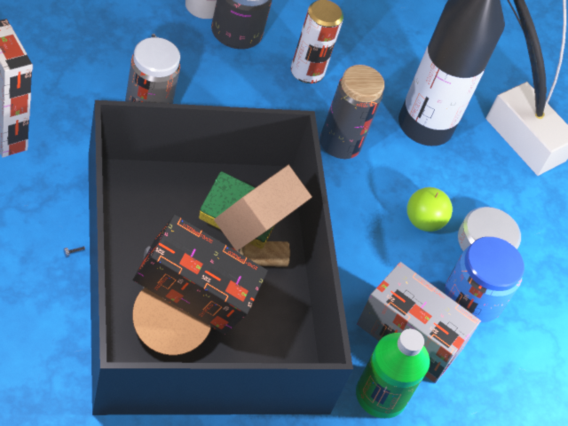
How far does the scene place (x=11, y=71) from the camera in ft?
5.227

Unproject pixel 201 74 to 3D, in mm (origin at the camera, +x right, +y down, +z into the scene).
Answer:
(-125, -209, 1890)

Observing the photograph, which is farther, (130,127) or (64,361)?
(130,127)

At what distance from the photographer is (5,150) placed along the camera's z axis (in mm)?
1719

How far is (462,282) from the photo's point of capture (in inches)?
66.17

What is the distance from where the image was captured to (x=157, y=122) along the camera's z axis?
67.13 inches

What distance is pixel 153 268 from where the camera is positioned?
1.518m

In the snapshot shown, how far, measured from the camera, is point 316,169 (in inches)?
66.13

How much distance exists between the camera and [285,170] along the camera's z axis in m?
1.598

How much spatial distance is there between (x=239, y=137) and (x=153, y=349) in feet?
1.128

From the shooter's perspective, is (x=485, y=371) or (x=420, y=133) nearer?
(x=485, y=371)

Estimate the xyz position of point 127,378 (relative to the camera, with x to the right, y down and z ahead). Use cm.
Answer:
(-18.2, 19.3, 146.5)

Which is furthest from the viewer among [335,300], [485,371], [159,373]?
[485,371]

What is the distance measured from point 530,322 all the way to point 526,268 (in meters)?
0.091

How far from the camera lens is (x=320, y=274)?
1639mm

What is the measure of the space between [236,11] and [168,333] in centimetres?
53.9

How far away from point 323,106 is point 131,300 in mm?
462
